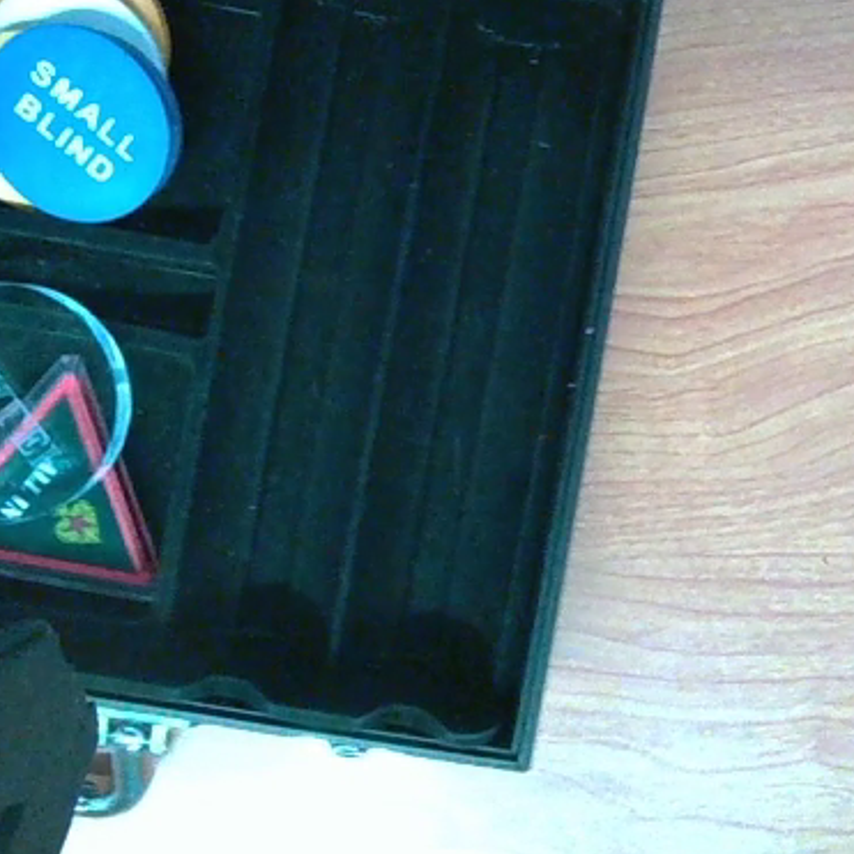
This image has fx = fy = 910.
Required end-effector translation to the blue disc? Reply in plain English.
4.0 in to the left, 1.1 in up and 5.6 in forward from the fingertips.
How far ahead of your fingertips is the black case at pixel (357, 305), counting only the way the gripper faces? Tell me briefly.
About 5.6 in along the axis.
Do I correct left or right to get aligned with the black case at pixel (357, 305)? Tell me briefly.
My answer: left.
